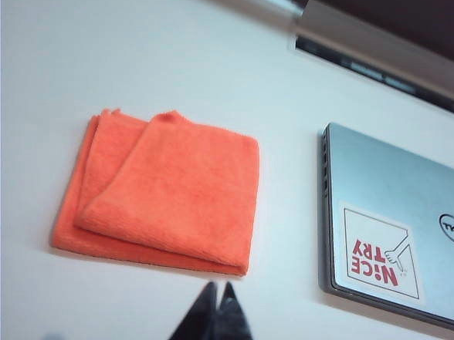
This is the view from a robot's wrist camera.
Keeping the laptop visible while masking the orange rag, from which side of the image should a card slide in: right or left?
left
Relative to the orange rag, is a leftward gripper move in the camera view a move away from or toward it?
toward
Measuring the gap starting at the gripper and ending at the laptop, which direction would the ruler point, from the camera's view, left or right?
right
